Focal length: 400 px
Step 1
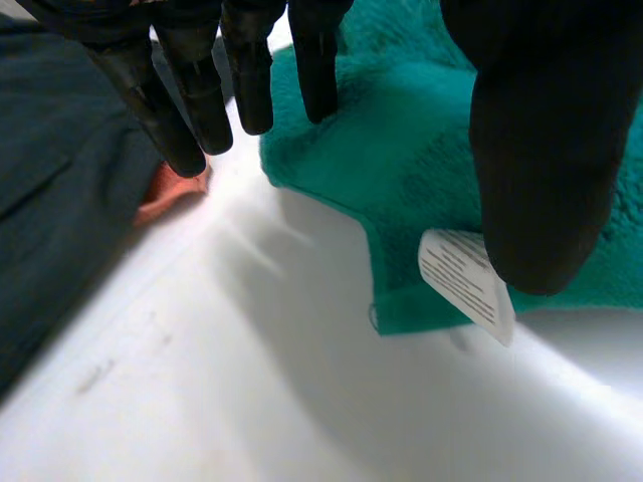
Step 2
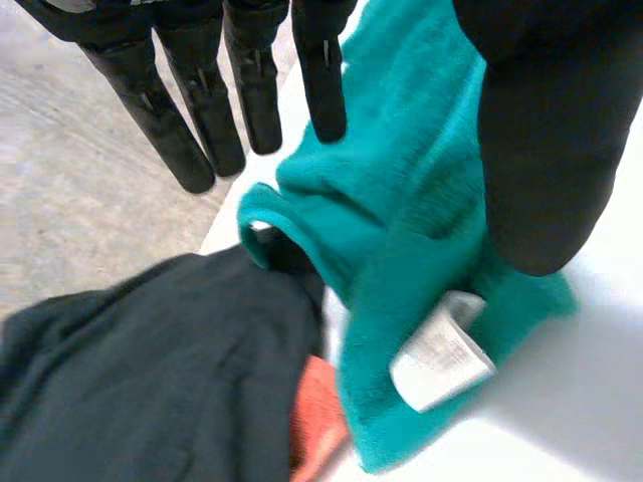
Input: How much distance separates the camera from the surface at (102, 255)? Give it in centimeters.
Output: 59.3 cm
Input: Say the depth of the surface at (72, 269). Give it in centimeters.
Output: 57.3 cm
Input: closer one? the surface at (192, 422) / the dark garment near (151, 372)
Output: the surface at (192, 422)
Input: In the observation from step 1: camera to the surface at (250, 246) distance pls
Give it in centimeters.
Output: 22.7 cm
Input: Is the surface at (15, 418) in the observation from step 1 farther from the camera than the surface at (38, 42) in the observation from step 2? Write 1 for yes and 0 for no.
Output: 0
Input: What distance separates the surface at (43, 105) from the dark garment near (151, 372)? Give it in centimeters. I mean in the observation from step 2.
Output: 49.3 cm
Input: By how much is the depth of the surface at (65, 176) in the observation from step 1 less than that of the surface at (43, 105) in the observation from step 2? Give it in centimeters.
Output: 29.7 cm
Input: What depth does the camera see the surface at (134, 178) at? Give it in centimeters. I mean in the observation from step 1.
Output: 26.1 cm
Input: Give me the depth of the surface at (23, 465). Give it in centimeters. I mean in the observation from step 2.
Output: 22.9 cm
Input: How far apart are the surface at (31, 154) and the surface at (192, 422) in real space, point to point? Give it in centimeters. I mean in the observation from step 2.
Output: 51.8 cm
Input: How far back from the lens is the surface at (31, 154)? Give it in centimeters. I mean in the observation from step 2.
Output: 54.1 cm
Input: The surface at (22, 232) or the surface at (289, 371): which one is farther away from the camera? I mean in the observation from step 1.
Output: the surface at (22, 232)
